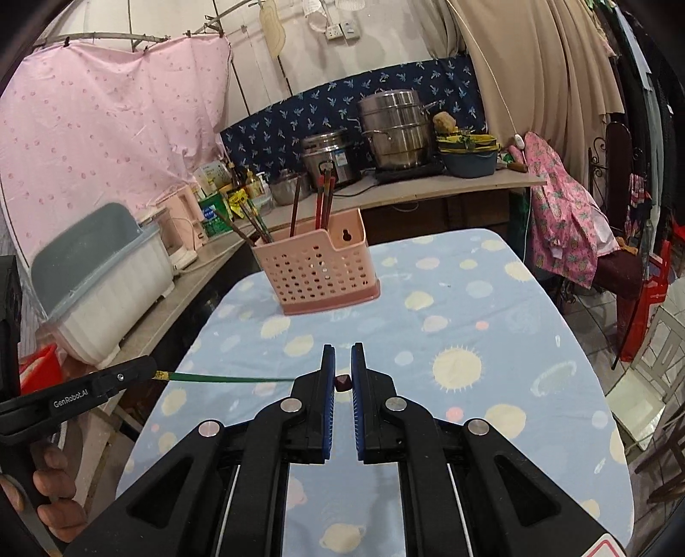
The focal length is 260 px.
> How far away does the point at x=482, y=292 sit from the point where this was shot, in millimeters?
about 381 mm
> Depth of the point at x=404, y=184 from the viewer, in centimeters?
about 92.7 cm
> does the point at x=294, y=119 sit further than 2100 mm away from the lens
no
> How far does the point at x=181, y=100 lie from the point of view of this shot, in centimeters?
about 88.9 cm
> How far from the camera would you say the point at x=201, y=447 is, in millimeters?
about 54 mm
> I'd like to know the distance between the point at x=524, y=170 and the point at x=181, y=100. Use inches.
about 62.6 in
